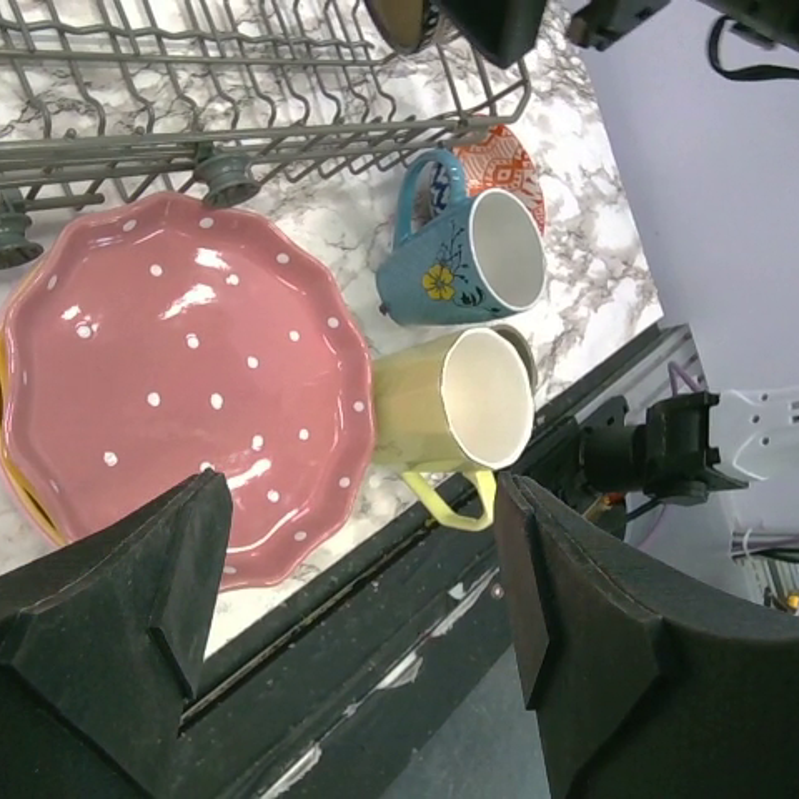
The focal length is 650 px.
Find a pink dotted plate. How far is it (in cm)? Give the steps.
Pixel: (178, 342)
Opposite edges: (6, 328), (373, 442)
Size in pixels = sqrt((373 - 6)^2 + (442 - 328)^2) = 384 px
Real size ≈ 19.5 cm
Distance = focal length * real size / size in pixels = 650 * 19.5 / 384 = 33.0 cm
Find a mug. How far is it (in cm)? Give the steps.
Pixel: (453, 395)
Opposite edges: (378, 429), (531, 429)
Size in pixels = 531 - 378 = 153 px
Real size ≈ 9.4 cm
Distance = focal length * real size / size in pixels = 650 * 9.4 / 153 = 39.9 cm
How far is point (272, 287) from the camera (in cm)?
36.4
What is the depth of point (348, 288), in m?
0.467
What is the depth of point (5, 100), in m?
0.327
